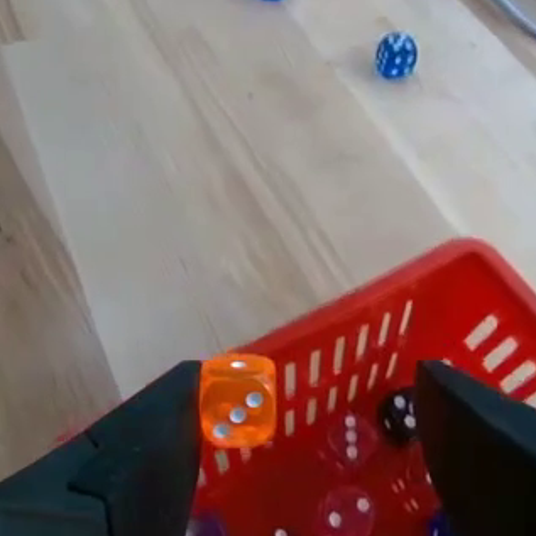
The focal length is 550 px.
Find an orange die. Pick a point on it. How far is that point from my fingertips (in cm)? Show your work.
Where the fingertips would meet: pixel (318, 378), depth ≈ 10.9 cm
Orange die: pixel (239, 401), depth ≈ 9.9 cm
Forward = object depth − fingertip depth = 9.9 − 10.9 = -1.0 cm
Right of the fingertips ≈ -1.5 cm
Down from the fingertips ≈ 0.3 cm
Distance = √(forward² + right² + down²) = √((-1.0)² + (-1.5)² + 0.3²) = 1.8 cm
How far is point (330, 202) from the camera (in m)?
0.212
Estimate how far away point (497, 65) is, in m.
0.258
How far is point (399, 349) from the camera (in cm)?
15.8
